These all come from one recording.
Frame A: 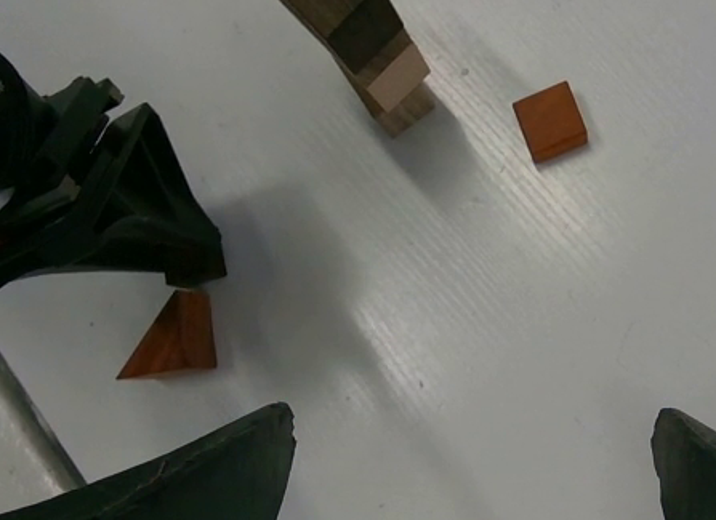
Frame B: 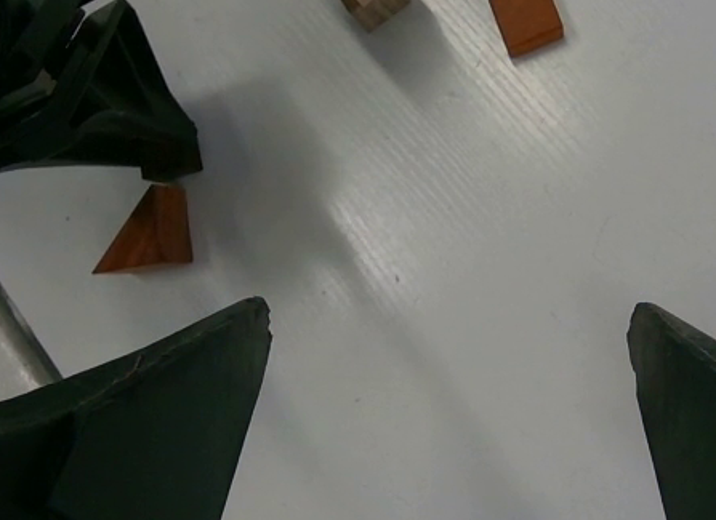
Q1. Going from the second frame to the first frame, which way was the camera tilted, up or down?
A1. Up.

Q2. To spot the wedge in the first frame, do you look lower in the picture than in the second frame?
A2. Yes.

